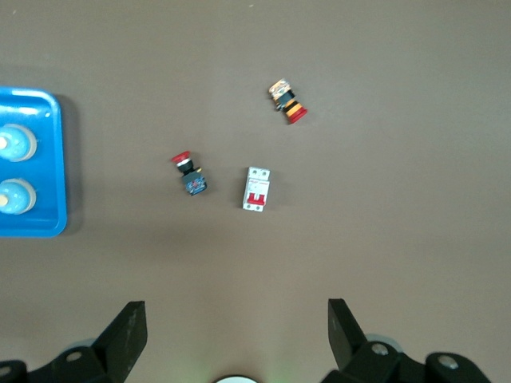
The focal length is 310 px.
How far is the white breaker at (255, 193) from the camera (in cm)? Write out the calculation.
Real size ≈ 7.6 cm
Edges: (253, 210), (260, 168)
Size in the image = sqrt((260 - 253)^2 + (210 - 168)^2) = 43 px
Depth = focal length * real size / size in the image = 310 * 7.6 / 43 = 54.8 cm
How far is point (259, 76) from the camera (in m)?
0.57
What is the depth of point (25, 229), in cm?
56.5
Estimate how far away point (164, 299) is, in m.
0.63
